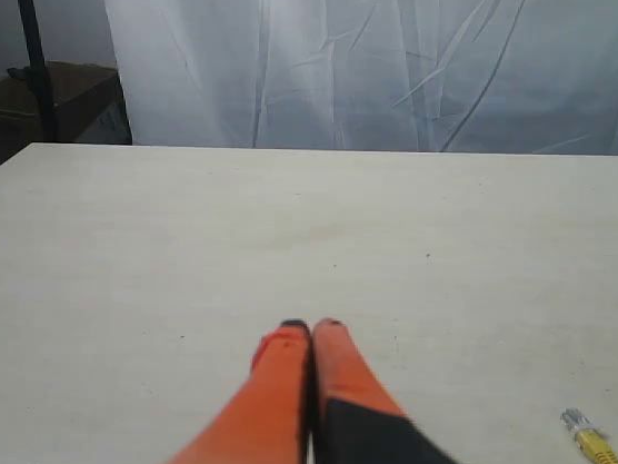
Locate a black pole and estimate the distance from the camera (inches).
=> (x=36, y=55), 30.0 in
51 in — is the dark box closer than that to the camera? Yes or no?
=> Yes
